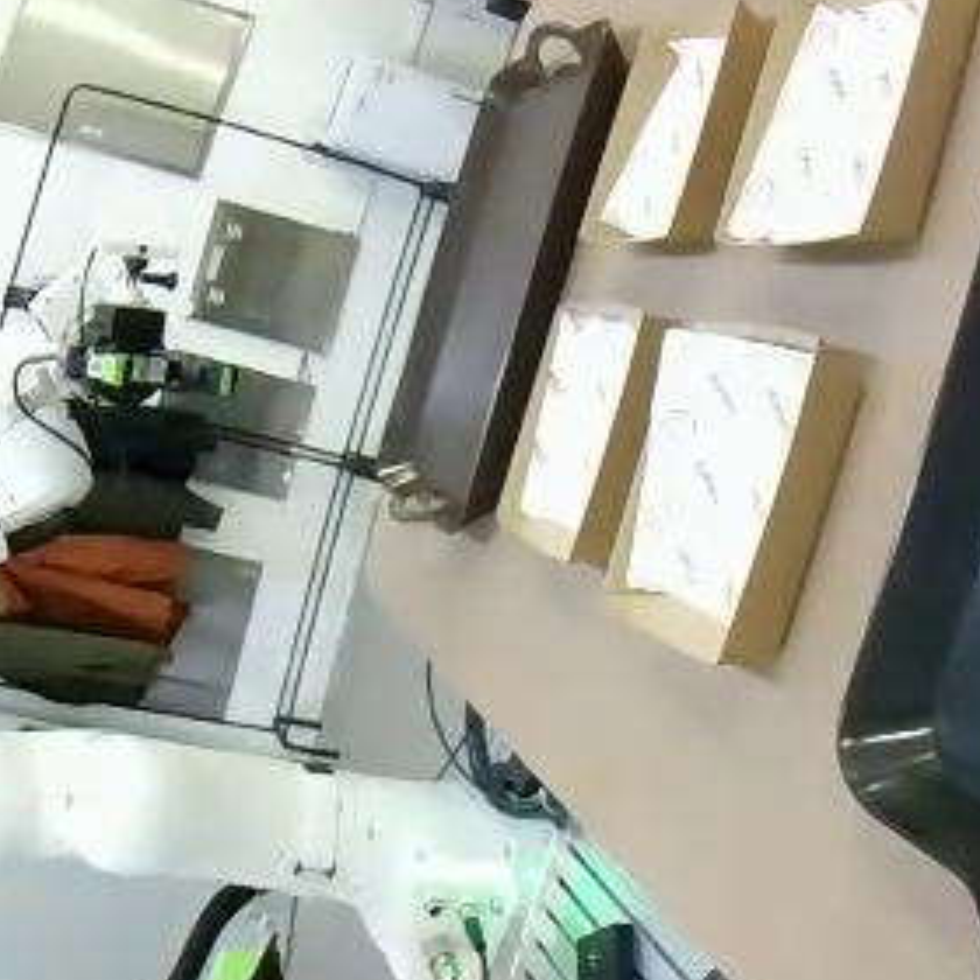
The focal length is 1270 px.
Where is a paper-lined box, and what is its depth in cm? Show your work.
Location: (579, 449)
Edges: (550, 556), (617, 309)
Size in the image = sqrt((617 - 550)^2 + (556 - 309)^2) = 256 px
Real size ≈ 14.9 cm
Depth = focal length * real size / size in the image = 1270 * 14.9 / 256 = 73.9 cm
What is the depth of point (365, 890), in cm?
103.0
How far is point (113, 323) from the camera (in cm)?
100.8
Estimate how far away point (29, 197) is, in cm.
363.2
